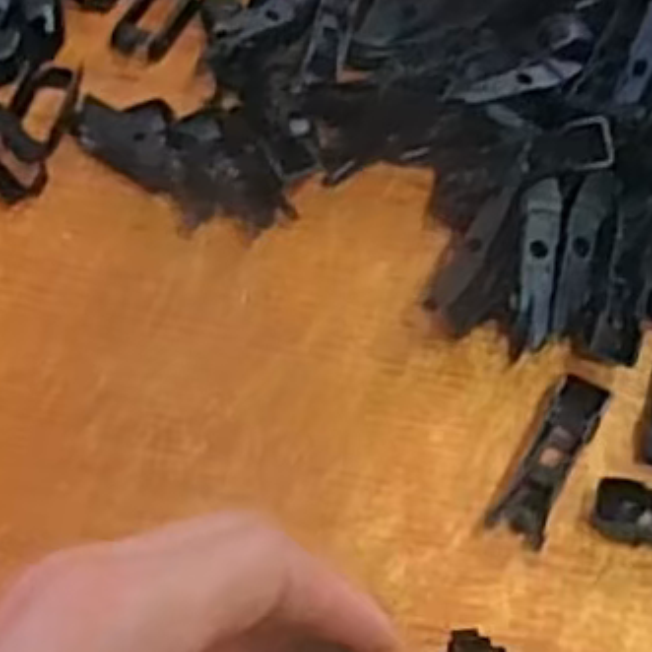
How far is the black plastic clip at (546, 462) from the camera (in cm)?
42.9
